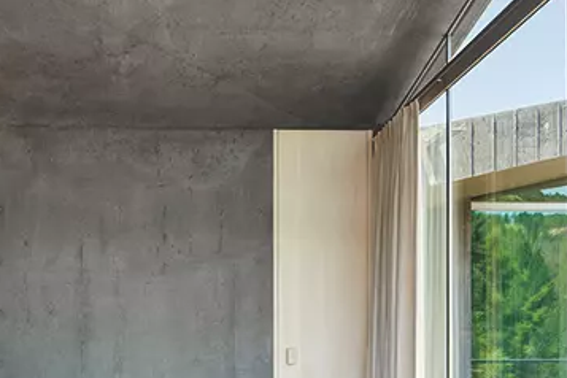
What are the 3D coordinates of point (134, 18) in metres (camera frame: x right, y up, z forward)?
(-0.87, 0.97, 4.22)

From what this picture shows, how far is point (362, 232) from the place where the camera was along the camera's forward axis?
5313mm

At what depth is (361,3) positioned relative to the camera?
4139 mm

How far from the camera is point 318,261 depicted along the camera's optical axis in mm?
5263

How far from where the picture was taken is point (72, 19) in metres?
4.22

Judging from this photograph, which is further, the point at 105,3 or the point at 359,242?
the point at 359,242

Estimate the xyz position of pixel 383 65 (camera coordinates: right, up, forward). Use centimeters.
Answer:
(64, 78, 472)

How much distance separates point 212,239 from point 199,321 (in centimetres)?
62

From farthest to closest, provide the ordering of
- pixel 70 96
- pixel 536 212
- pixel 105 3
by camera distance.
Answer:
pixel 70 96, pixel 105 3, pixel 536 212

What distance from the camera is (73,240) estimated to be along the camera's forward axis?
516cm

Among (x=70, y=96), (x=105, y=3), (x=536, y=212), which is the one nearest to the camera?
(x=536, y=212)

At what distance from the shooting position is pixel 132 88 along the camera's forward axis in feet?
15.9

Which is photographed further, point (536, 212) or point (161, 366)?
point (161, 366)

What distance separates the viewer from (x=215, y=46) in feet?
14.8

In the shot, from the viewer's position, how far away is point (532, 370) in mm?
3405

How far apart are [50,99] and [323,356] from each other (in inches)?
105

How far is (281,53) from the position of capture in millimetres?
4589

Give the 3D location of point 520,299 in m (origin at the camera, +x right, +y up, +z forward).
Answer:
(1.17, -0.55, 3.49)

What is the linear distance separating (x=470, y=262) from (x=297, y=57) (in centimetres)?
170

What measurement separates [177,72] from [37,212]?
59.7 inches

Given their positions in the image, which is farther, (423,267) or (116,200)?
(116,200)

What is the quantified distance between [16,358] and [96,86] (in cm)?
203

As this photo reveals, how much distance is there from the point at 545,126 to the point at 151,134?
9.78 feet
